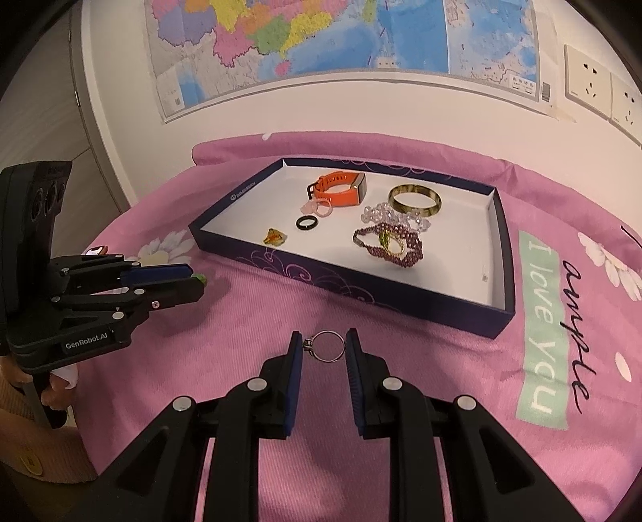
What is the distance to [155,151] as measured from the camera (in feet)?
2.230

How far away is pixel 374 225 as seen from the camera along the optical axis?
23.6 cm

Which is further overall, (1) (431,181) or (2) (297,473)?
(1) (431,181)

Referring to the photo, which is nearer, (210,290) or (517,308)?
(517,308)

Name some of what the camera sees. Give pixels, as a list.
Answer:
- thin silver ring [327, 360]

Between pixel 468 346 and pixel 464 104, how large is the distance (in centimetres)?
31.8

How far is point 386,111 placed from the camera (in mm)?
304

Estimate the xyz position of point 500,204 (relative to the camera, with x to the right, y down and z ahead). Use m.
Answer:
(0.183, -0.076, 0.196)

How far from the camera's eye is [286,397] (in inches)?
2.96

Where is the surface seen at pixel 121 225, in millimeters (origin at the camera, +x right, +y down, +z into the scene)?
(-386, -101, 348)

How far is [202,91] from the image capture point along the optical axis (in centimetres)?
41.4

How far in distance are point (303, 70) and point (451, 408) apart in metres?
0.467

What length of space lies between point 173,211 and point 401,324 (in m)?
0.369

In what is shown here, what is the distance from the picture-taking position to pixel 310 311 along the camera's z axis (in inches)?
6.98

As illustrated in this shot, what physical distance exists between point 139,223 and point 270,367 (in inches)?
16.11

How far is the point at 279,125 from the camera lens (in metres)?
0.411

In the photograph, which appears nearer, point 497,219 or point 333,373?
point 333,373

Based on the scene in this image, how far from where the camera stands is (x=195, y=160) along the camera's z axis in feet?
1.770
